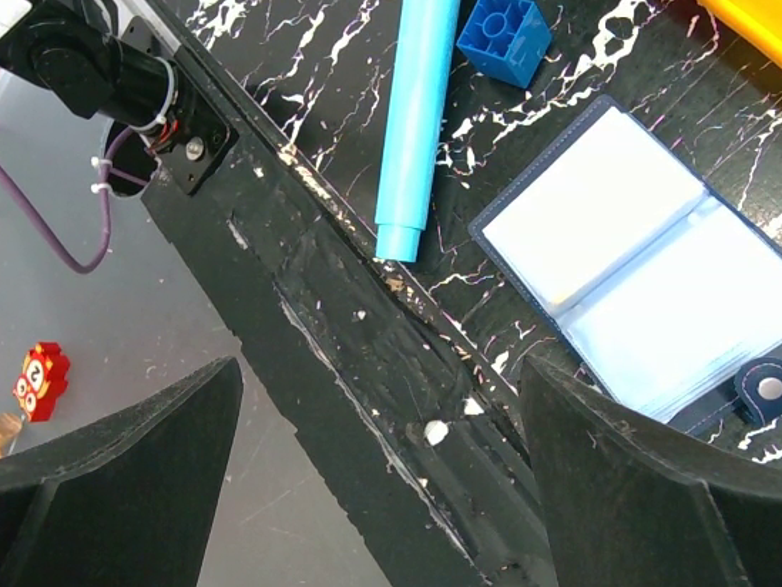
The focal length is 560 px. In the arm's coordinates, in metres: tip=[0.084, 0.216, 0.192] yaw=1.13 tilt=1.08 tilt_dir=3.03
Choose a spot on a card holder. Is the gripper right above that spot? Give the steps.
Card holder: pixel (657, 282)
Where the gripper would land: (556, 369)
Gap right in the image ≈ 0.053 m
Gap up in the image ≈ 0.042 m
Image right, in the arm's axes = (cos(yaw), sin(yaw)) = (cos(1.13), sin(1.13)) = (0.427, 0.904)
Image up, in the arm's axes = (-sin(yaw), cos(yaw)) = (-0.904, 0.427)
Move = gap right · image right + gap up · image up = 0.053 · (0.427, 0.904) + 0.042 · (-0.904, 0.427) = (-0.015, 0.066) m
New position = tip + move = (0.084, 0.216) + (-0.015, 0.066) = (0.069, 0.282) m
Distance to move = √((-0.015)² + 0.066²) = 0.068 m
Lined up (within 0.02 m)? 0.068 ≥ 0.02, so no
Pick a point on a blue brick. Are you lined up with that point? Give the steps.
Blue brick: pixel (504, 40)
Where the gripper would land: (556, 369)
Gap right in the image ≈ -0.010 m
Gap up in the image ≈ 0.174 m
Image right, in the arm's axes = (cos(yaw), sin(yaw)) = (cos(1.13), sin(1.13)) = (0.427, 0.904)
Image up, in the arm's axes = (-sin(yaw), cos(yaw)) = (-0.904, 0.427)
Move = gap right · image right + gap up · image up = -0.010 · (0.427, 0.904) + 0.174 · (-0.904, 0.427) = (-0.162, 0.065) m
New position = tip + move = (0.084, 0.216) + (-0.162, 0.065) = (-0.078, 0.281) m
Distance to move = √((-0.162)² + 0.065²) = 0.175 m
Lined up (within 0.02 m)? 0.175 ≥ 0.02, so no
